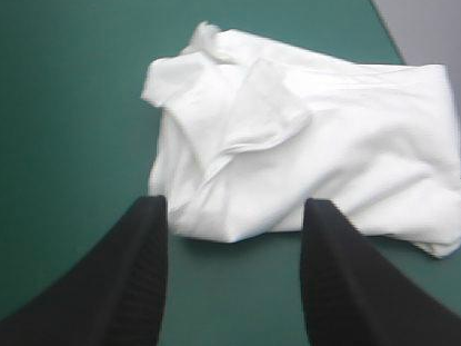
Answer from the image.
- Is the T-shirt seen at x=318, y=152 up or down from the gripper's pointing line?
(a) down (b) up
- a
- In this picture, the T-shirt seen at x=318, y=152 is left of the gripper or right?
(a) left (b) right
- b
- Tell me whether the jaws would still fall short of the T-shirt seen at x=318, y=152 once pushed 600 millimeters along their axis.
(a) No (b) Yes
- a
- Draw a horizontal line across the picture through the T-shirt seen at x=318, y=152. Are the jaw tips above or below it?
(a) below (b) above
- a
